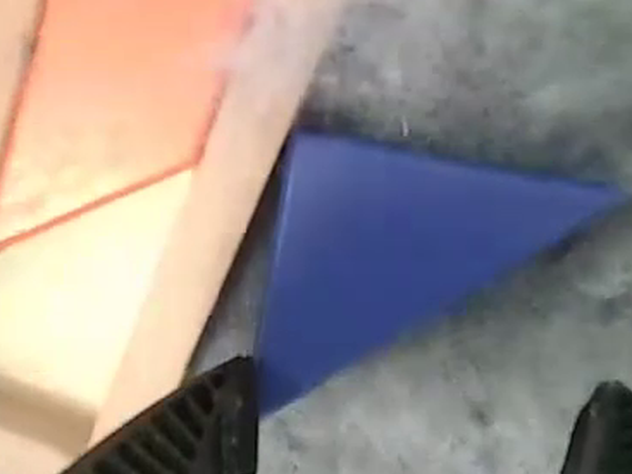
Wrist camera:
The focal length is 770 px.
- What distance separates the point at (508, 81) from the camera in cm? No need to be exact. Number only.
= 11
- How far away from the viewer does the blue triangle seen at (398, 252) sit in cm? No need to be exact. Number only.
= 11
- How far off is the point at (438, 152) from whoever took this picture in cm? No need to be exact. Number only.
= 12
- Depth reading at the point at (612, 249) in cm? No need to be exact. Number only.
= 12
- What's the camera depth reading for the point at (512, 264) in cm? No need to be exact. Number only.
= 11
